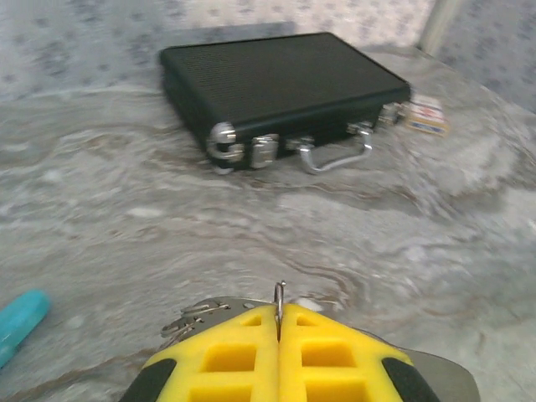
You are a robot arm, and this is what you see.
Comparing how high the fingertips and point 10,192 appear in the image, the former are lower.
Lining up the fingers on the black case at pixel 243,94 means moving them 3.8 centimeters left and 2.1 centimeters up.
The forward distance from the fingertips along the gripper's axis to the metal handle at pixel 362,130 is 35.1 centimeters.
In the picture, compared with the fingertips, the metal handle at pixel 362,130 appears higher.
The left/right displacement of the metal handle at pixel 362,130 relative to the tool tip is 11.0 centimeters right.
